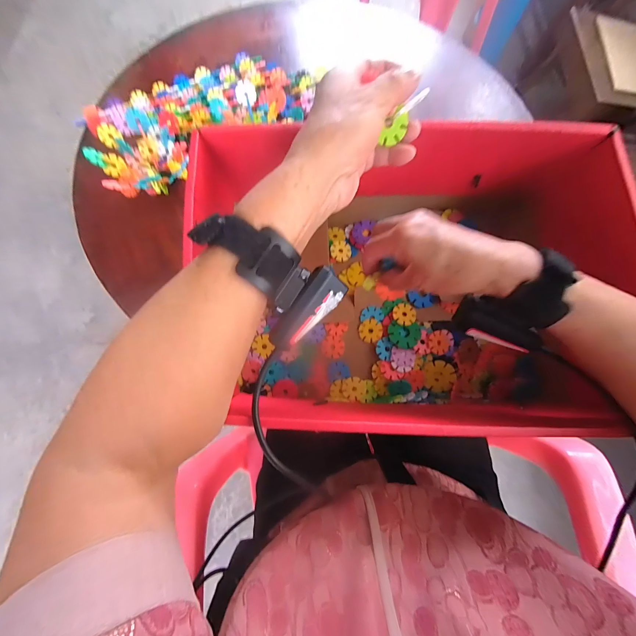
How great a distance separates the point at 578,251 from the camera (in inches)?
12.35

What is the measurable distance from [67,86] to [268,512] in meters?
1.731

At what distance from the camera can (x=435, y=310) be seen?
387 mm

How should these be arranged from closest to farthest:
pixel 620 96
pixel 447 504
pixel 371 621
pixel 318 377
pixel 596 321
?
pixel 371 621 → pixel 596 321 → pixel 447 504 → pixel 318 377 → pixel 620 96

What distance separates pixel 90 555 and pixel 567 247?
0.479 metres

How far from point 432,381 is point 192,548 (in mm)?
340

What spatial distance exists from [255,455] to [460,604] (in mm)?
376

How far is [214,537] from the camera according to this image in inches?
30.05

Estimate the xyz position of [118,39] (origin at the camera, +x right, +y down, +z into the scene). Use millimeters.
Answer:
(-857, -1193, 1198)

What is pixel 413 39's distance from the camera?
586mm

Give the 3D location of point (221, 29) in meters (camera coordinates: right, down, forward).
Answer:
(-0.190, -0.569, 0.552)

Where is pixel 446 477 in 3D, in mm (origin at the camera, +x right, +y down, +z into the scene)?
(178, 221, 387)

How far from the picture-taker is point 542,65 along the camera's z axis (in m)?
1.100

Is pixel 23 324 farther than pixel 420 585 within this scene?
Yes

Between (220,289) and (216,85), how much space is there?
535 millimetres

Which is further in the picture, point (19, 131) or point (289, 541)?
point (19, 131)

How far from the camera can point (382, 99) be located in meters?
0.183

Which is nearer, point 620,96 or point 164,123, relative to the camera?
point 164,123

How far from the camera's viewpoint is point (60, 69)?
45.01 inches

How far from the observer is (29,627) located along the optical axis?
111mm

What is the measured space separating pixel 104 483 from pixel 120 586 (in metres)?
0.044

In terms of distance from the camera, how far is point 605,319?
0.195m

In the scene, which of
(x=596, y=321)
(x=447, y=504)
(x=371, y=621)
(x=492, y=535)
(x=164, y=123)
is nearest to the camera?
(x=371, y=621)
